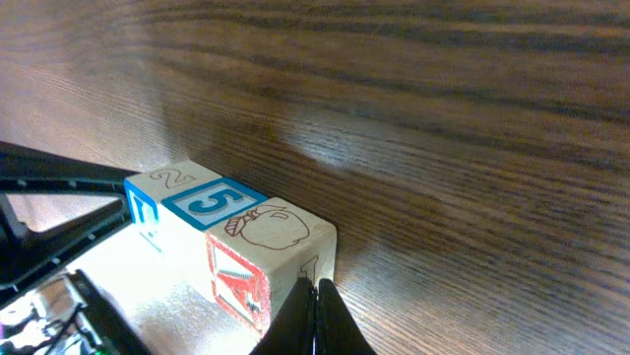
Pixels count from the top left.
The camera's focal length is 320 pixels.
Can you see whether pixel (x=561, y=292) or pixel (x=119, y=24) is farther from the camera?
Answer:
pixel (x=119, y=24)
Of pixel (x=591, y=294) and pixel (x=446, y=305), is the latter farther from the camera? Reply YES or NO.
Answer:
YES
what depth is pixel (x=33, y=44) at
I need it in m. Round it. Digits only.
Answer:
0.28
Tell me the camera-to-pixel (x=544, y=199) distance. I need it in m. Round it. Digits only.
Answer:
0.06
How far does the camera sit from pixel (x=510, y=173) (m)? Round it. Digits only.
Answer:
0.06
